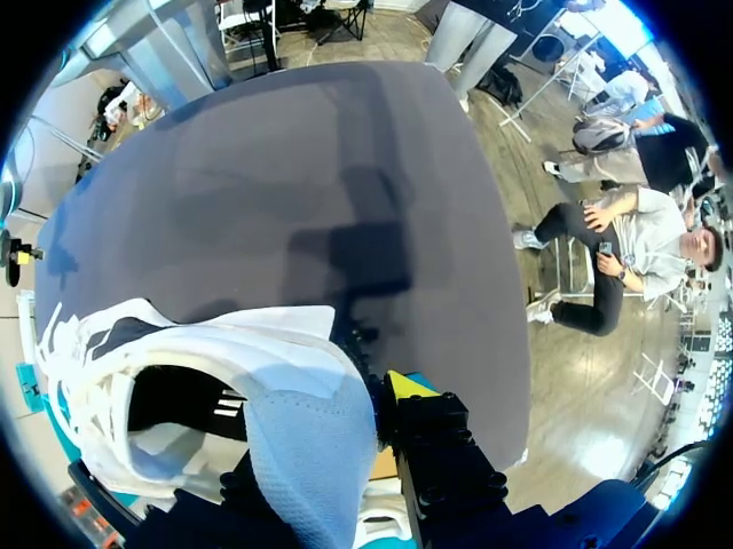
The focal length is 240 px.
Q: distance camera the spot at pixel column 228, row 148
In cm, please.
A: about 34.0 cm
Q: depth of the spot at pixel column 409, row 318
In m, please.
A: about 0.352 m
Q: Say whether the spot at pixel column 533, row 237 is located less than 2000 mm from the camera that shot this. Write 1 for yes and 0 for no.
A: 1
